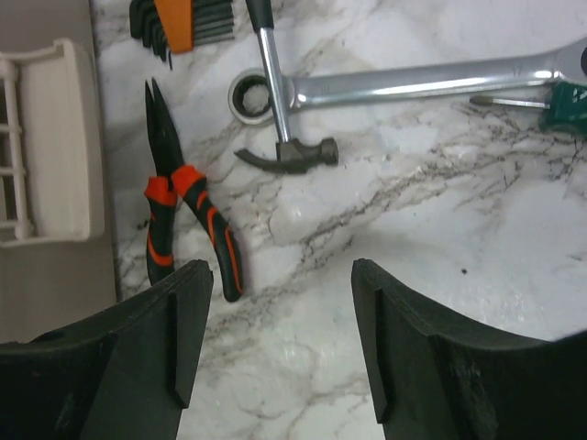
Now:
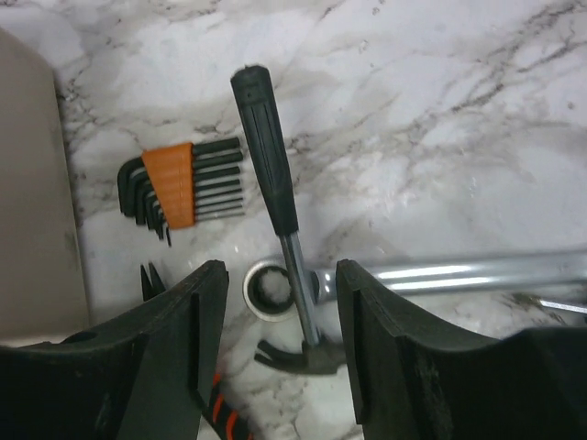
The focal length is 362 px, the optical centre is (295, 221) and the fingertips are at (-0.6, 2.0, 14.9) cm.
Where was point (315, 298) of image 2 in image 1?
[288, 102]
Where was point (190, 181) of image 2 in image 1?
[189, 8]
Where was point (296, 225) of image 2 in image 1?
[271, 23]
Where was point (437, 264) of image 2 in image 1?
[401, 74]
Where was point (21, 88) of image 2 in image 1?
out of view
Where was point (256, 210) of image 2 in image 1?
[245, 34]
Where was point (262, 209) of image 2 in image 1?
[250, 33]
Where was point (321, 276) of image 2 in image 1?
[296, 84]
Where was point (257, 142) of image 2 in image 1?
out of view
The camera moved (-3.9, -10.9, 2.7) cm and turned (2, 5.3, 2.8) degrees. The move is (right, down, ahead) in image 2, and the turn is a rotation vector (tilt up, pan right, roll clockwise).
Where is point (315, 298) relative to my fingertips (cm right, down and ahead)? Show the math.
In image 1: (288, 102)
Lens distortion: small
Corrected for the turn = (288, 102) rotated by (-2, -5.3, -2.8) degrees = (249, 116)
Shift in y = 116 - 298 = -182 px
Pixels from centre = 116 - 221 = -105 px
Depth = (focal length * move down - pixels from centre * move ahead) / shift = (362 * (-10.9) - (-105) * 2.7) / (-182) = (-3945.8 - (-283.5)) / (-182) = -3662.3 / (-182) = 20.1 cm
Right of the camera = (x - centre x) * depth / focal length = (315 - 295) * 20.1 / 362 = 1.1 cm
Down from the camera = (y - centre y) * depth / focal length = (298 - 221) * 20.1 / 362 = 4.3 cm
From the fingertips = (right, down, depth) - fingertips = (1.1, 4.3, 20.1) - (-0.6, 2.0, 14.9) = (1.7, 2.3, 5.2) cm
If I closed now, would that point be between the fingertips? no
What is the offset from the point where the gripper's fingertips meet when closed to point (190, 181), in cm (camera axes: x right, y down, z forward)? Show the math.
In image 1: (189, 8)
Lens distortion: small
Corrected for the turn = (189, 8) rotated by (-2, -5.3, -2.8) degrees = (144, 24)
Shift in y = 24 - 181 = -157 px
Pixels from centre = 24 - 221 = -197 px
Depth = (focal length * move down - pixels from centre * move ahead) / shift = (362 * (-10.9) - (-197) * 2.7) / (-157) = (-3945.8 - (-531.9)) / (-157) = -3413.9 / (-157) = 21.7 cm
Right of the camera = (x - centre x) * depth / focal length = (190 - 295) * 21.7 / 362 = -6.3 cm
Down from the camera = (y - centre y) * depth / focal length = (181 - 221) * 21.7 / 362 = -2.4 cm
From the fingertips = (right, down, depth) - fingertips = (-6.3, -2.4, 21.7) - (-0.6, 2.0, 14.9) = (-5.7, -4.4, 6.8) cm
If I closed now, would that point be between the fingertips? no
